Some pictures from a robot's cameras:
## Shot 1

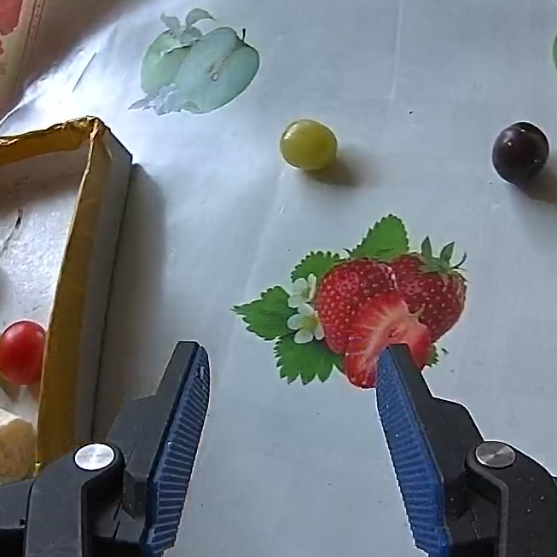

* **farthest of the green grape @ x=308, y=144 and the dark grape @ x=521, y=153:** the green grape
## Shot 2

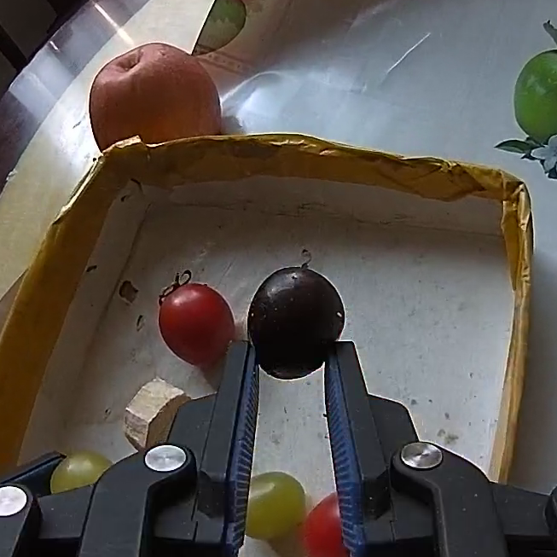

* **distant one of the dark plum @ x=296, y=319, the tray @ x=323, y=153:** the tray
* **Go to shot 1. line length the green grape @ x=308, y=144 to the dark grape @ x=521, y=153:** 3.8 in
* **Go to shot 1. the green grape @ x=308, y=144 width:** 1.1 in
